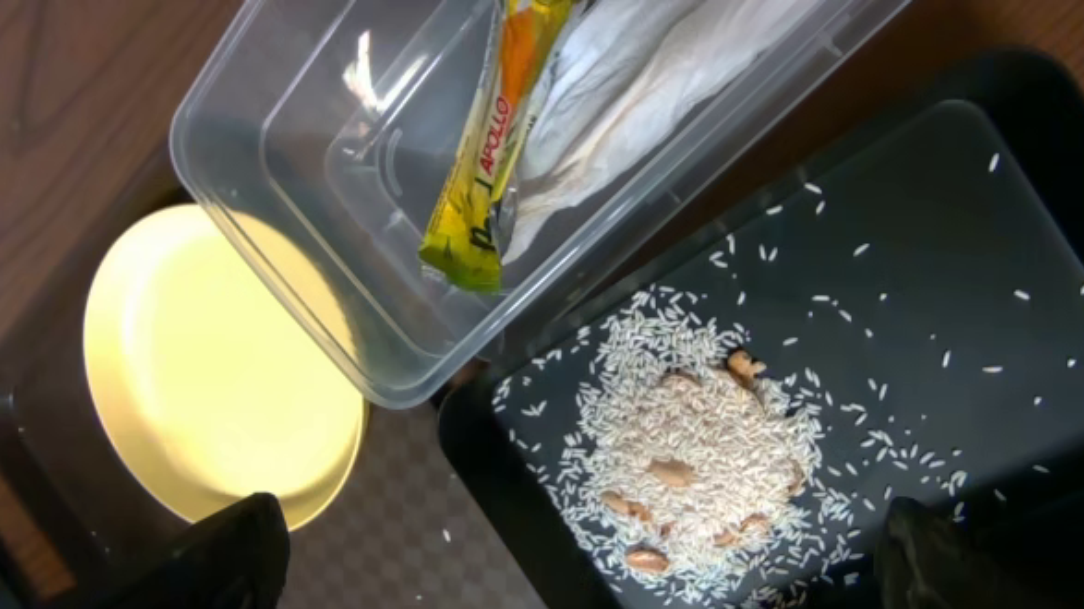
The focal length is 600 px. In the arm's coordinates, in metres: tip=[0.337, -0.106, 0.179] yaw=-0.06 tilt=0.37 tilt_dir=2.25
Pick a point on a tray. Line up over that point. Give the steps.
Tray: at (975, 222)
Spot straight below the gripper: (679, 343)
Error right in the image ≈ 0.114 m
Error up in the image ≈ 0.055 m
Image right, in the arm's axes = (cos(yaw), sin(yaw)) = (cos(-0.06), sin(-0.06)) = (0.998, -0.060)
Image up, in the arm's axes = (-sin(yaw), cos(yaw)) = (0.060, 0.998)
Move = error right × image right + error up × image up = 0.114 × (0.998, -0.060) + 0.055 × (0.060, 0.998) = (0.117, 0.048) m
Target = tip + move = (0.337, -0.106) + (0.117, 0.048) = (0.454, -0.058) m
Distance to move = √(0.117² + 0.048²) = 0.126 m
Lined up before the move (within 0.02 m)? 0.126 ≥ 0.02, so no
